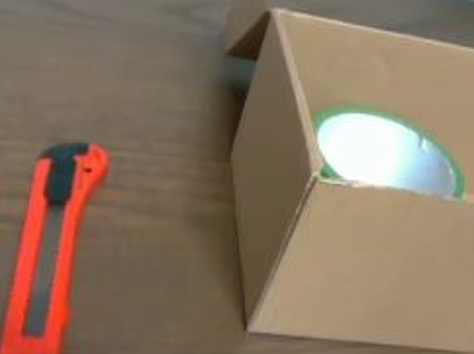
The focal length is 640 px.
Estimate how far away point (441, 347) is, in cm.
30.5
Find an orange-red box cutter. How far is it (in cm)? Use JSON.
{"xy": [71, 165], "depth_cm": 34.1}
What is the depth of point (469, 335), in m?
0.301
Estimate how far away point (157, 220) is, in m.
0.336
